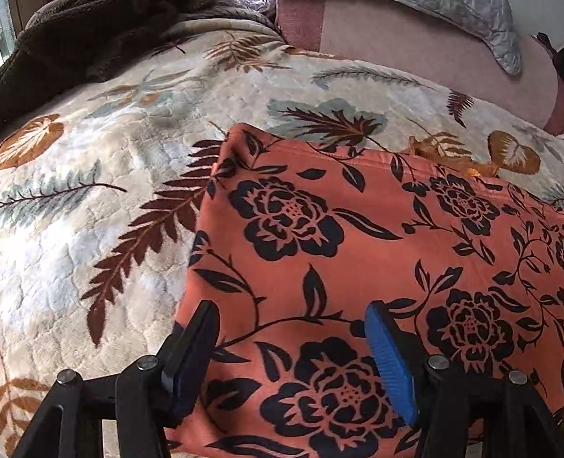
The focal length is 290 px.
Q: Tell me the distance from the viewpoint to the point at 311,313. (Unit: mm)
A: Measured from the camera, the point at 311,313 is 159 millimetres away.
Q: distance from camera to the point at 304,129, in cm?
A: The point at 304,129 has a depth from the camera of 30.6 centimetres.
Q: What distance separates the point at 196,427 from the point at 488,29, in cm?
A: The point at 488,29 lies at a distance from the point at 196,427 of about 71.1 centimetres.
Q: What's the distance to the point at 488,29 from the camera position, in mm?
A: In camera coordinates, the point at 488,29 has a depth of 362 millimetres.
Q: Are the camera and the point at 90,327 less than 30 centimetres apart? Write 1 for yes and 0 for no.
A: 1
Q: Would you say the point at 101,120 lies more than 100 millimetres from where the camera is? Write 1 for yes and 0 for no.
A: 1
